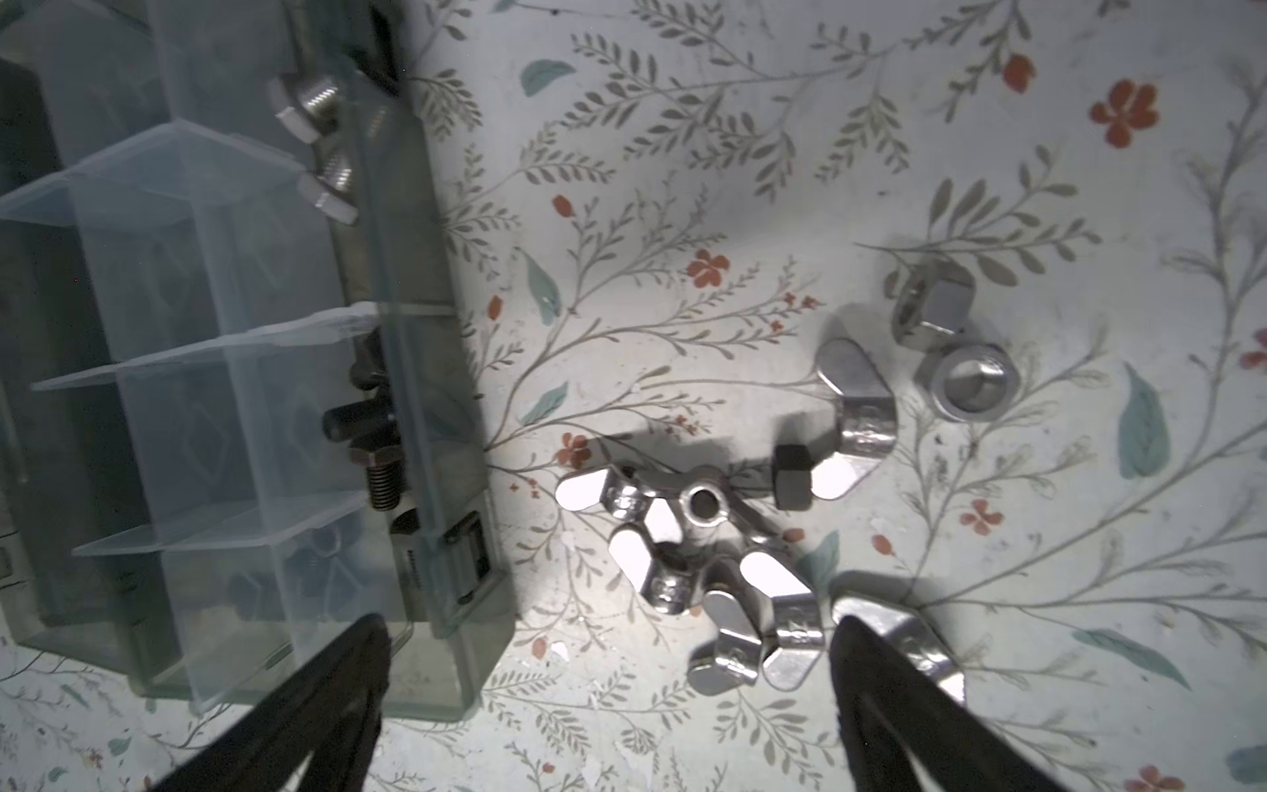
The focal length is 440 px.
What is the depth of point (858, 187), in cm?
15.4
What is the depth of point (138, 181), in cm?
18.7
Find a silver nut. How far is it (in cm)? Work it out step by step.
Position in the image: (934, 301)
Endpoints: (901, 292), (967, 319)
Span in the image = √((967 - 901)² + (319 - 292)²) = 71 px
Actual span ≈ 2.2 cm
Depth = focal length × actual span / span in the image = 440 × 2.2 / 71 = 13.6 cm
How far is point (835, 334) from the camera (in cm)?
16.2
